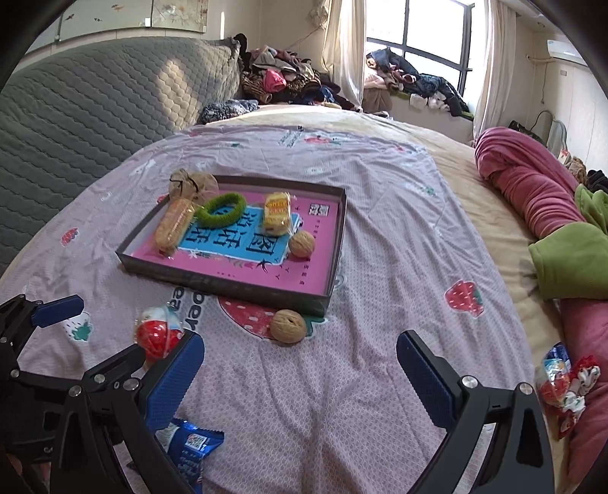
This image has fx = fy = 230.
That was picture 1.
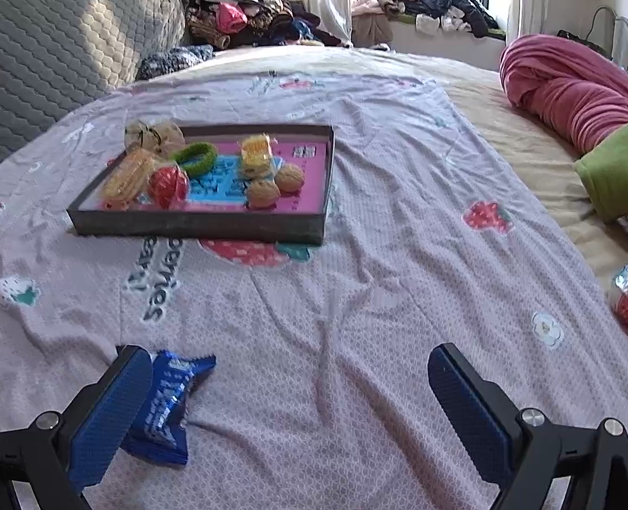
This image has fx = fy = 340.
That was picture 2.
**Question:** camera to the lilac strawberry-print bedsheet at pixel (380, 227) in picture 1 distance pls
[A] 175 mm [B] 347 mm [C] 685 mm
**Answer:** B

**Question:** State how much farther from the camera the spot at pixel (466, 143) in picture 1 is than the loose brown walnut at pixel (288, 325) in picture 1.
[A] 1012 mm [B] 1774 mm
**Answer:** B

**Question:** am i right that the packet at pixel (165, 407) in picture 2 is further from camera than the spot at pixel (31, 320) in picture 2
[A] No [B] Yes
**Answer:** A

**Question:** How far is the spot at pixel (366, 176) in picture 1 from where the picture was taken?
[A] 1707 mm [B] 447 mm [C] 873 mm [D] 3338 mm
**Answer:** B

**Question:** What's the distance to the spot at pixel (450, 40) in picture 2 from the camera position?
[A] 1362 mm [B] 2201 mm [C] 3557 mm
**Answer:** B

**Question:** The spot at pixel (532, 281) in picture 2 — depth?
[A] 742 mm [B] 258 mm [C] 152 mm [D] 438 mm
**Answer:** B

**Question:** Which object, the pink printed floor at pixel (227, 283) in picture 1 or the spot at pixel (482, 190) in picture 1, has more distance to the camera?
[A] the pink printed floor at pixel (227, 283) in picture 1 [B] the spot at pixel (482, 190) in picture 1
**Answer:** B

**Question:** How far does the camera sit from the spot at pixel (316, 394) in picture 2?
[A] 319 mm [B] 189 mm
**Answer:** B

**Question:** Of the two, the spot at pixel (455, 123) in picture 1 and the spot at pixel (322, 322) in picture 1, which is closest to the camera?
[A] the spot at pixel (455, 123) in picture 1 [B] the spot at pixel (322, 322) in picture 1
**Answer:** B

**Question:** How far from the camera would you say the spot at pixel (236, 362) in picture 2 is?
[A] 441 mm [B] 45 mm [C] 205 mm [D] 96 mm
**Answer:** C

